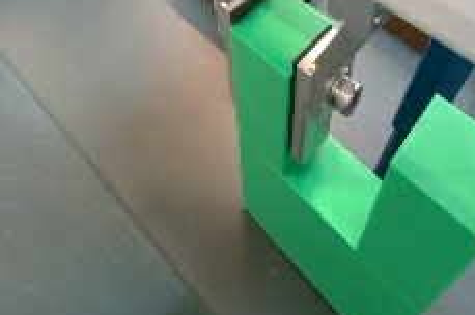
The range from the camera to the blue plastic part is 14.1 cm.
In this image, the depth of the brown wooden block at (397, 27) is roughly 27.1 cm.
